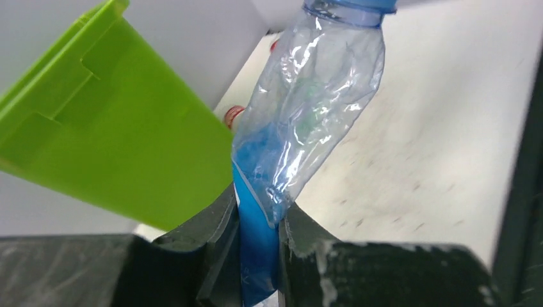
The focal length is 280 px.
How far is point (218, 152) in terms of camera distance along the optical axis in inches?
20.99

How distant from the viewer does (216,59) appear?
824mm

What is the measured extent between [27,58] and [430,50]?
0.770m

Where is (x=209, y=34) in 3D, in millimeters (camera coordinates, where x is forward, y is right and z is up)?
(794, -175, 352)

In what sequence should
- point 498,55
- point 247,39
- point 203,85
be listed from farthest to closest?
1. point 247,39
2. point 203,85
3. point 498,55

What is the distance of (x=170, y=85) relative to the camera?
43.4cm

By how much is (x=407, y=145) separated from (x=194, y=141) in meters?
0.355

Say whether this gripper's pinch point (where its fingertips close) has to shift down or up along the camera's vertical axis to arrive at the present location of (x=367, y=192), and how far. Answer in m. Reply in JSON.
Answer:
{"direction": "down", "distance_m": 0.038}

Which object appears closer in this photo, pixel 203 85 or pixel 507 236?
pixel 507 236

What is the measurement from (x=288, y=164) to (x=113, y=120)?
377mm

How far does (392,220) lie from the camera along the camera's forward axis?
15.34 inches

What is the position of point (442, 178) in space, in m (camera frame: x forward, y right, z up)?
(0.383, 0.241, -0.029)

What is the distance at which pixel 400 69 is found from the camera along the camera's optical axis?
528mm

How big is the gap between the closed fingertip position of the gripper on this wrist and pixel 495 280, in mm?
315

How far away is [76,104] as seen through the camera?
0.353m

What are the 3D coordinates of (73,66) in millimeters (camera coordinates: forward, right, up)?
(332, -238, 109)

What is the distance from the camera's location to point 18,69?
1.715 ft

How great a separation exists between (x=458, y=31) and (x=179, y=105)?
1.700ft

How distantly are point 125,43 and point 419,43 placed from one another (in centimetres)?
52.0

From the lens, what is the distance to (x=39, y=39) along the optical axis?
1.763 ft

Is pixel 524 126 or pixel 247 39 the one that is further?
pixel 247 39

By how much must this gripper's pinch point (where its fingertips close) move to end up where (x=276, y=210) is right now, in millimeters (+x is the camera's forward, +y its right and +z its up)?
(-52, 7, -2)

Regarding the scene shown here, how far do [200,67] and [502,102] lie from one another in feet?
2.259

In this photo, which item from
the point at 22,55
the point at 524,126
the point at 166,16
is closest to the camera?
the point at 524,126

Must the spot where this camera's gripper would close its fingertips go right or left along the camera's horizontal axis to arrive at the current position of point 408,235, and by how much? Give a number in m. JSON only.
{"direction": "right", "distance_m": 0.190}

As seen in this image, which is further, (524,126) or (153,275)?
(524,126)

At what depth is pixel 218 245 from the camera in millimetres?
70
